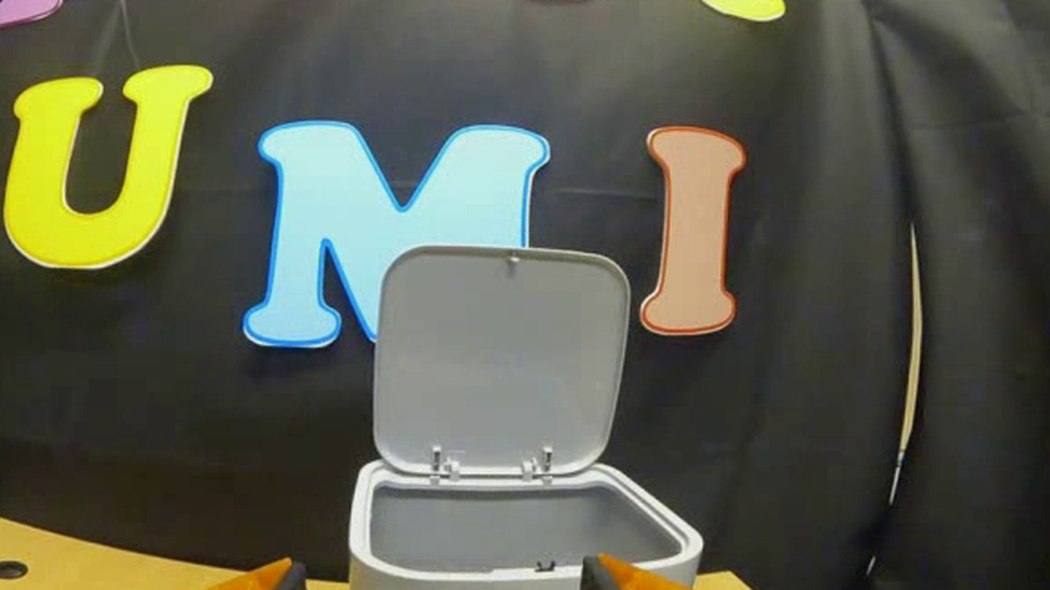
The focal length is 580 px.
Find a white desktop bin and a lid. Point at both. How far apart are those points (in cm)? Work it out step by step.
White desktop bin: pixel (487, 493), depth ≈ 44.4 cm
Lid: pixel (504, 317), depth ≈ 42.7 cm
Offset in the image plane ≈ 16.0 cm
Depth offset = 44.4 − 42.7 = 1.7 cm
Straight-line distance = √(offset in the image plane² + depth offset²) = √(16.0² + 1.7²) = 16.1 cm
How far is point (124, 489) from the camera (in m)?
0.667
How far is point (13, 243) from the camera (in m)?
0.613
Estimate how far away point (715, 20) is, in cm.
67.5
